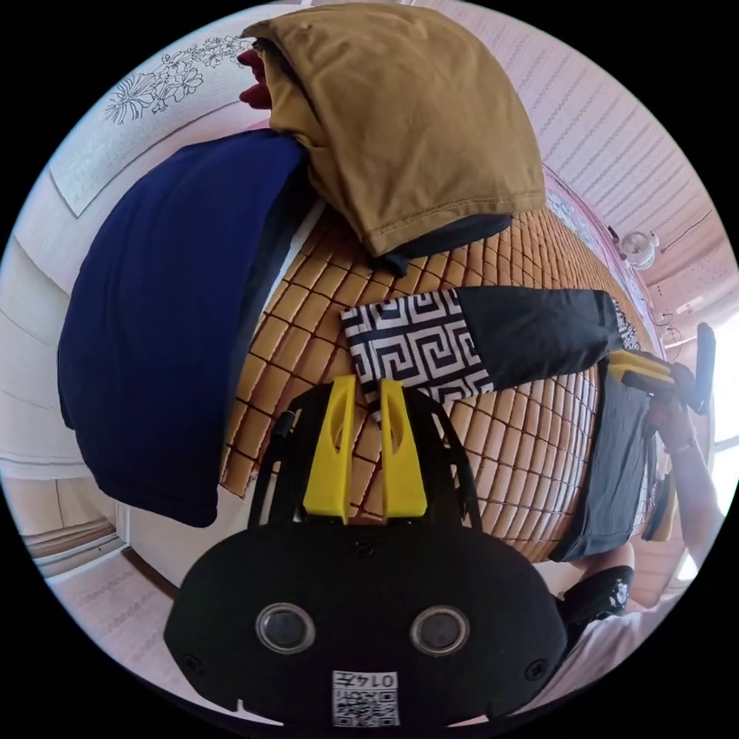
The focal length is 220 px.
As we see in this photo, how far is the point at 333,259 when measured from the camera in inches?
8.12

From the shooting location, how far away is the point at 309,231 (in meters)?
0.206

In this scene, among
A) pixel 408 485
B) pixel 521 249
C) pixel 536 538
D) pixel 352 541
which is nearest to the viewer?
pixel 352 541

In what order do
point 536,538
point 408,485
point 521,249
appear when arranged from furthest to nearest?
1. point 521,249
2. point 536,538
3. point 408,485

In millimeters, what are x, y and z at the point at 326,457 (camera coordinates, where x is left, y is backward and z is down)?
(17, -76, 29)

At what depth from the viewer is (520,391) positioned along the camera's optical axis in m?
0.209

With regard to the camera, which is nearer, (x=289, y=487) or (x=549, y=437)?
(x=289, y=487)

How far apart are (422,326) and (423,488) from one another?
16.3cm

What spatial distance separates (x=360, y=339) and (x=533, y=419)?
0.687ft

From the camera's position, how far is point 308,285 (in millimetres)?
196

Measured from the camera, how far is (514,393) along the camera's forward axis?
208 mm

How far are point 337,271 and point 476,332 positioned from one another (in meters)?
0.156

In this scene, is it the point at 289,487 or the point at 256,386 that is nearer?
the point at 289,487

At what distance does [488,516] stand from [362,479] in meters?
0.138

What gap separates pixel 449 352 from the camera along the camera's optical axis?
0.655ft

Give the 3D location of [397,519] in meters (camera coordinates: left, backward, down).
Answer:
(-0.008, -0.060, 0.044)

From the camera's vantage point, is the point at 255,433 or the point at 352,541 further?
the point at 255,433

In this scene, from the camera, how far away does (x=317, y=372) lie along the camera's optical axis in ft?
0.592

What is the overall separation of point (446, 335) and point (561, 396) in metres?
0.187

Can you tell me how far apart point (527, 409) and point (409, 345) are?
15.5 centimetres

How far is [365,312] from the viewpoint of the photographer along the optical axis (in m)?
0.194

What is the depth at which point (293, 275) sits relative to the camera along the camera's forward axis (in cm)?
19.7

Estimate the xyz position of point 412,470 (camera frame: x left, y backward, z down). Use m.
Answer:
(-0.014, -0.072, 0.033)
